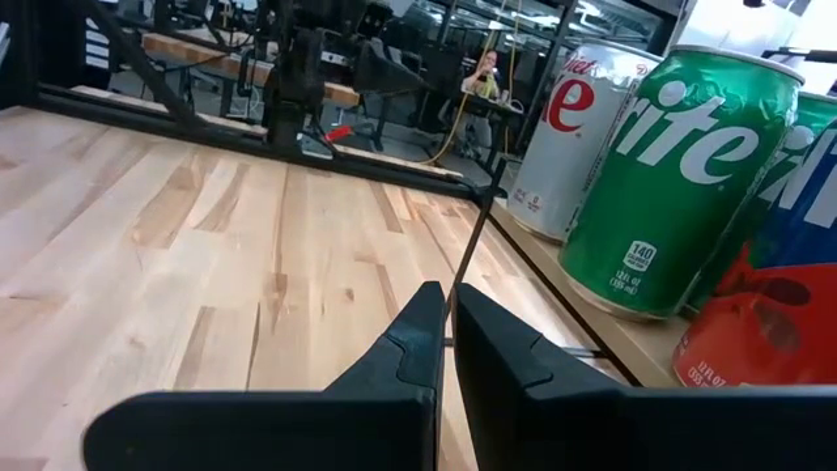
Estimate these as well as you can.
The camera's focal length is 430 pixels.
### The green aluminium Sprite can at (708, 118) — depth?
Estimated at 17.5 cm.

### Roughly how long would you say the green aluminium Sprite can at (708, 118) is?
Maybe 12.4 cm.

